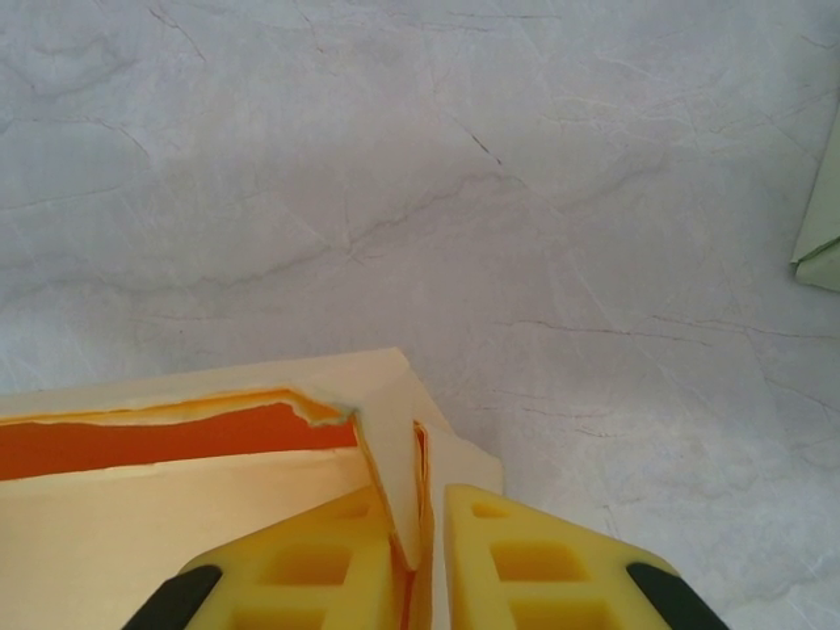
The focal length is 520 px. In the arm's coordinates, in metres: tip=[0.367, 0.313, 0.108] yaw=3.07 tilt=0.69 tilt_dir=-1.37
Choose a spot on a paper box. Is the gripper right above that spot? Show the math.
Paper box: at (818, 246)
Where the gripper would land: (480, 467)
Gap right in the image ≈ 0.107 m
Gap up in the image ≈ 0.066 m
Image right, in the arm's axes = (cos(yaw), sin(yaw)) = (cos(3.07), sin(3.07)) = (-0.997, 0.072)
Image up, in the arm's axes = (-sin(yaw), cos(yaw)) = (-0.072, -0.997)
Move = gap right × image right + gap up × image up = 0.107 × (-0.997, 0.072) + 0.066 × (-0.072, -0.997) = (-0.111, -0.058) m
Goal = tip + move = (0.367, 0.313) + (-0.111, -0.058) = (0.256, 0.255) m
Length of the move = √((-0.111)² + (-0.058)²) = 0.125 m
Lined up (within 0.02 m)? 0.125 ≥ 0.02, so no
